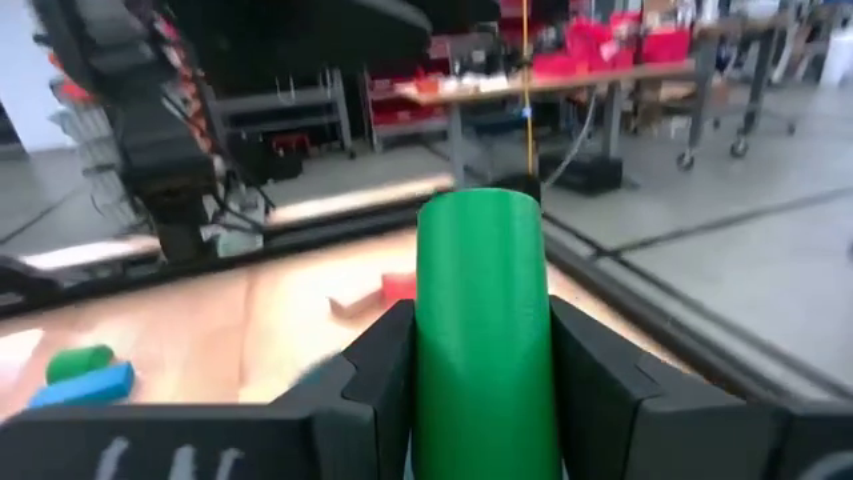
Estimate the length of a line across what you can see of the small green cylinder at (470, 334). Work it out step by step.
Physical span ≈ 2.7 cm
Edge pixels: (417, 334), (549, 334)
Span in pixels = 549 - 417 = 132 px
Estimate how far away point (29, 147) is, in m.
4.27
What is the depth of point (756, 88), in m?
3.38
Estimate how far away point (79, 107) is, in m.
1.98
